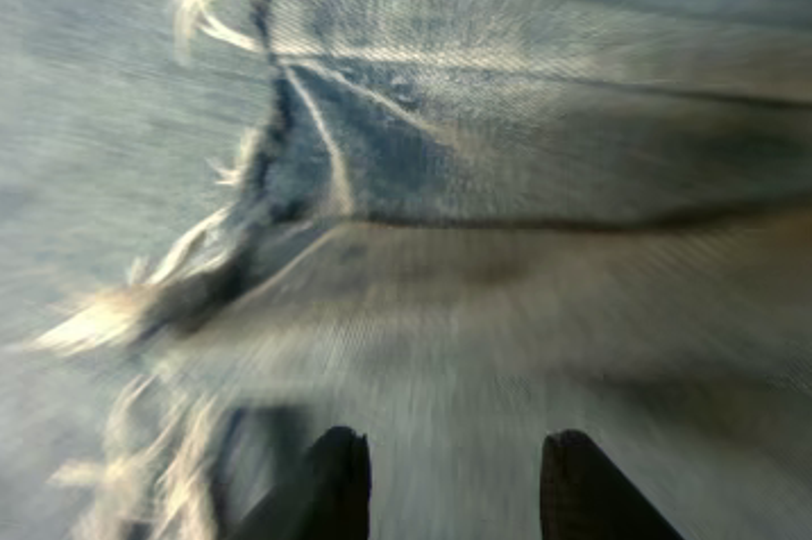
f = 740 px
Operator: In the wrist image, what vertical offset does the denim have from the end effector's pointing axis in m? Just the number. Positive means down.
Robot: -0.036
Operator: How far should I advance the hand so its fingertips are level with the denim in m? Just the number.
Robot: 0.044
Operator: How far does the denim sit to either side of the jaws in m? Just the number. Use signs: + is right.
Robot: 0.040
